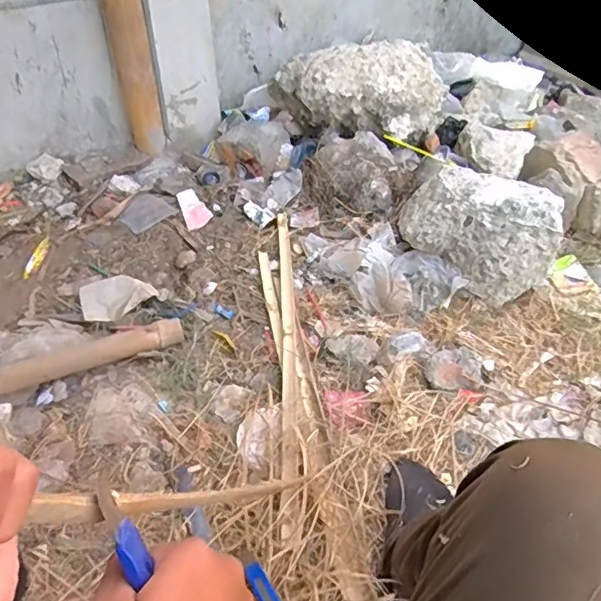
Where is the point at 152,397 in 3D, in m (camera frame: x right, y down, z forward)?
(-0.265, 0.172, 0.937)

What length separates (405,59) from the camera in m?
1.37

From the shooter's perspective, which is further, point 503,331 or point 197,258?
point 197,258

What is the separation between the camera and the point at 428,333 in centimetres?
106.9

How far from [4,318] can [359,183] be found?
2.769 ft

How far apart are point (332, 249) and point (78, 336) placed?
1.918 feet

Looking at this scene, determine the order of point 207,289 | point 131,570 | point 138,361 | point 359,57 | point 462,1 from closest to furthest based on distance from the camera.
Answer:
point 131,570 < point 138,361 < point 207,289 < point 359,57 < point 462,1

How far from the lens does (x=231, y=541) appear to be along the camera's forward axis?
752 mm

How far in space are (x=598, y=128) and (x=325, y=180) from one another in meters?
0.86

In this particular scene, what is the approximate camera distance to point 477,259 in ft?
3.57

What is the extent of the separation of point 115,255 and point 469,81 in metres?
1.18

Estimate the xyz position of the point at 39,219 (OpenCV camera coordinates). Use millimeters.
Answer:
(-661, -206, 1329)

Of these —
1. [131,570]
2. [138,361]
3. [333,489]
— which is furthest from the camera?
[138,361]

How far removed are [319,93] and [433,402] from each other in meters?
0.85

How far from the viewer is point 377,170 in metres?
1.28

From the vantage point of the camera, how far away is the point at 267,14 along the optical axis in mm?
1509

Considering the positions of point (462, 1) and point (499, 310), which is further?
point (462, 1)

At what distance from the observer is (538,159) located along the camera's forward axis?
1.30 m

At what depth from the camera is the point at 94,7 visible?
1297 mm

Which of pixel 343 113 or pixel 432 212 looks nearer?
pixel 432 212

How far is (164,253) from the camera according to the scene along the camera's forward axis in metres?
1.25

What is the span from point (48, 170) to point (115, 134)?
21.5 centimetres

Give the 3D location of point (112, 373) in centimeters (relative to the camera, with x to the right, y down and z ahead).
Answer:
(-34.8, 13.6, 97.2)
